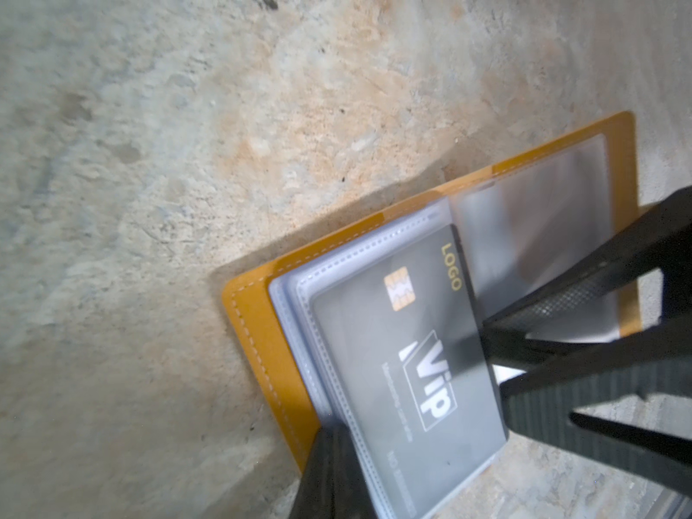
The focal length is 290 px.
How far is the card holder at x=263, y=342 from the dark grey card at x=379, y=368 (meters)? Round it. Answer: about 0.04 m
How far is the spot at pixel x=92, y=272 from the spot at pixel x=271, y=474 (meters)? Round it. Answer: about 0.08 m
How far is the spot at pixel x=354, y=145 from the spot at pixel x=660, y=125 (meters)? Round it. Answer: about 0.23 m
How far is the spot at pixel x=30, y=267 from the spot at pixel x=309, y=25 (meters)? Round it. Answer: about 0.10 m
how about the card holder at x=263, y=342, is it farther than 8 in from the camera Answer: no
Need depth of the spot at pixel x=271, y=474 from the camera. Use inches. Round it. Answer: about 3 in
